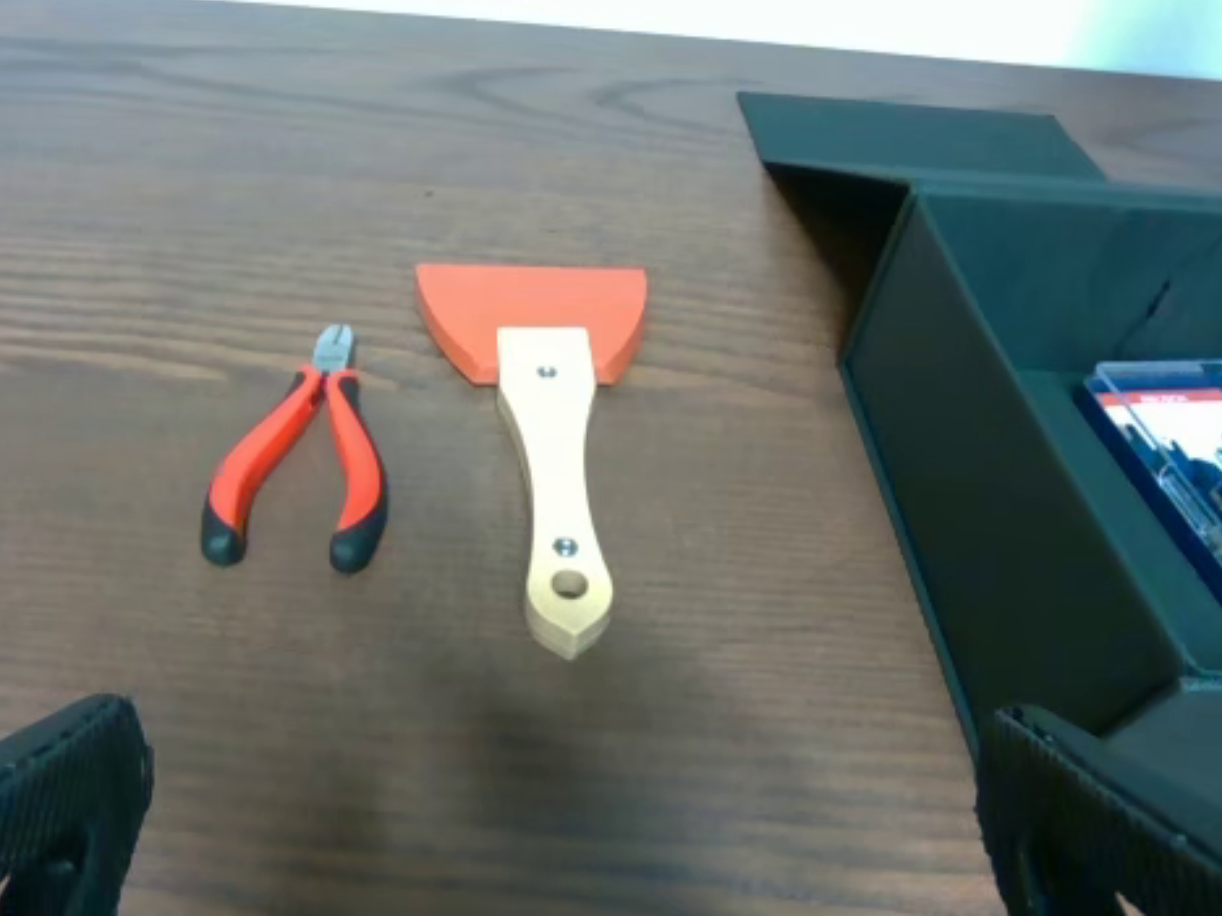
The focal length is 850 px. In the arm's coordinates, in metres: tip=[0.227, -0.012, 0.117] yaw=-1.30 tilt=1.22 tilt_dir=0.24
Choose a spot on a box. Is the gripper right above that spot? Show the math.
Box: pixel (1045, 270)
Spot straight below the gripper: below the image
Gap right in the image ≈ 0.181 m
Gap up in the image ≈ 0.221 m
Image right, in the arm's axes = (cos(yaw), sin(yaw)) = (cos(-1.30), sin(-1.30)) = (0.267, -0.964)
Image up, in the arm's axes = (-sin(yaw), cos(yaw)) = (0.964, 0.267)
Move = gap right × image right + gap up × image up = 0.181 × (0.267, -0.964) + 0.221 × (0.964, 0.267) = (0.261, -0.115) m
Goal = tip + move = (0.227, -0.012) + (0.261, -0.115) = (0.488, -0.127) m
Distance to move = √(0.261² + (-0.115)²) = 0.285 m
Lined up (within 0.02 m)? 0.285 ≥ 0.02, so no
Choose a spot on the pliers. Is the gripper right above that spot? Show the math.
Pliers: pixel (325, 380)
Spot straight below the gripper: below the image
Gap right in the image ≈ -0.076 m
Gap up in the image ≈ 0.182 m
Image right, in the arm's axes = (cos(yaw), sin(yaw)) = (cos(-1.30), sin(-1.30)) = (0.267, -0.964)
Image up, in the arm's axes = (-sin(yaw), cos(yaw)) = (0.964, 0.267)
Move = gap right × image right + gap up × image up = -0.076 × (0.267, -0.964) + 0.182 × (0.964, 0.267) = (0.155, 0.122) m
Goal = tip + move = (0.227, -0.012) + (0.155, 0.122) = (0.382, 0.110) m
Distance to move = √(0.155² + 0.122²) = 0.197 m
Lined up (within 0.02 m)? 0.197 ≥ 0.02, so no
